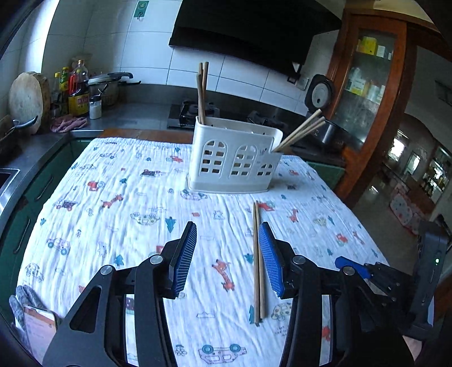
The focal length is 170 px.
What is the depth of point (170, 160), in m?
0.432
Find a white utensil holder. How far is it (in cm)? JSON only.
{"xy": [232, 161], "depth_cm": 33.6}
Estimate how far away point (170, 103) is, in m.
0.982
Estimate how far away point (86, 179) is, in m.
0.291
